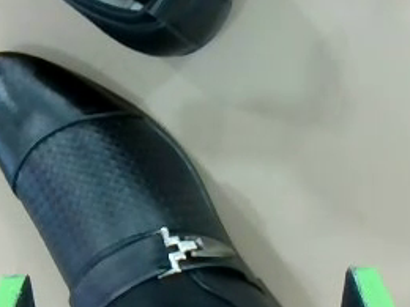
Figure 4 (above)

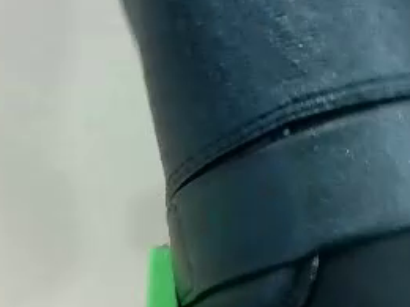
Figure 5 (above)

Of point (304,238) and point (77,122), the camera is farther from point (77,122).
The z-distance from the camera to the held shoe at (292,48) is 10 cm.
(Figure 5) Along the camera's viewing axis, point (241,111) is 10 cm out.
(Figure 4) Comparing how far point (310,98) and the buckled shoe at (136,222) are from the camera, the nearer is the buckled shoe at (136,222).
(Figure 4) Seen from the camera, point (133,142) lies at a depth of 30 cm.
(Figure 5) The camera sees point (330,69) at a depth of 9 cm.
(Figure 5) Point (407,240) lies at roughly 9 cm from the camera.
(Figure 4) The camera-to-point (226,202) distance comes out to 33 cm.
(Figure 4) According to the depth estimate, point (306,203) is 33 cm from the camera.
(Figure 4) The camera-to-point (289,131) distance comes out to 32 cm.
